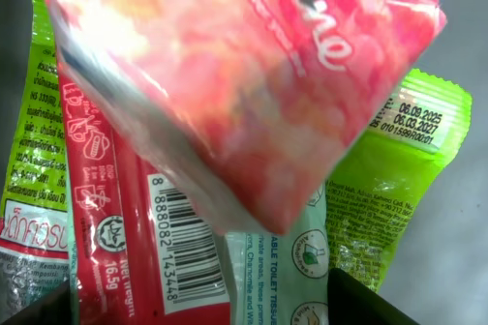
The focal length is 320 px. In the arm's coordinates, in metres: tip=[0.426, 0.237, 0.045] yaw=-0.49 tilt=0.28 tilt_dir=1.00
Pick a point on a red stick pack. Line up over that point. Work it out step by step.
Red stick pack: pixel (155, 296)
Spot straight below the gripper: (210, 285)
Error right in the image ≈ -0.013 m
Error up in the image ≈ 0.009 m (as if seen from straight overhead; perspective puts the point's pixel below the landing spot)
Image right, in the arm's axes = (cos(yaw), sin(yaw)) = (cos(-0.49), sin(-0.49)) = (0.882, -0.471)
Image up, in the arm's axes = (-sin(yaw), cos(yaw)) = (0.471, 0.882)
Move = error right · image right + error up · image up = -0.013 · (0.882, -0.471) + 0.009 · (0.471, 0.882) = (-0.007, 0.014) m
Target = tip + move = (0.426, 0.237) + (-0.007, 0.014) = (0.419, 0.251) m
Distance to move = √((-0.007)² + 0.014²) = 0.016 m
Already lined up (within 0.02 m)? 0.016 < 0.02, so yes
